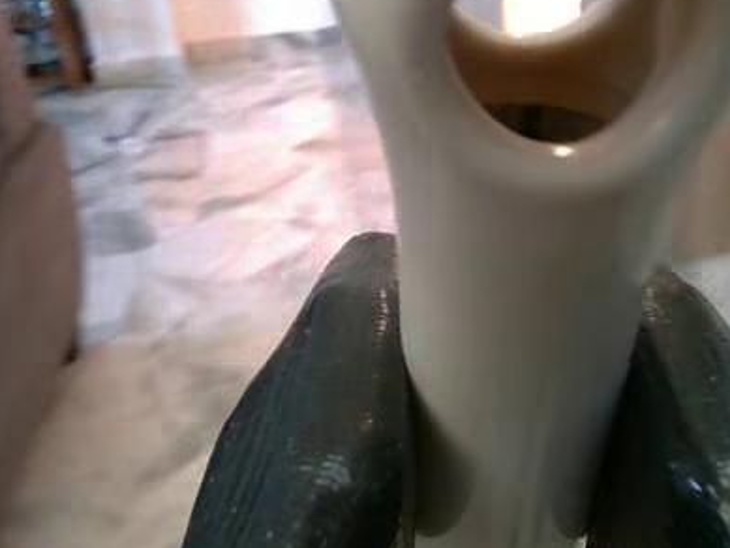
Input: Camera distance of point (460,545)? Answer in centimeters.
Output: 7.7
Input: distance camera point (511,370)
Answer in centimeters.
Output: 6.1
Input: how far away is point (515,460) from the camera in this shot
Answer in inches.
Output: 2.7
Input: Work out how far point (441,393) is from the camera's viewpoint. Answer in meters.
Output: 0.065
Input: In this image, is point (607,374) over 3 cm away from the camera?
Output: yes
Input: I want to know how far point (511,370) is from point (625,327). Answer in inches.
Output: 0.4
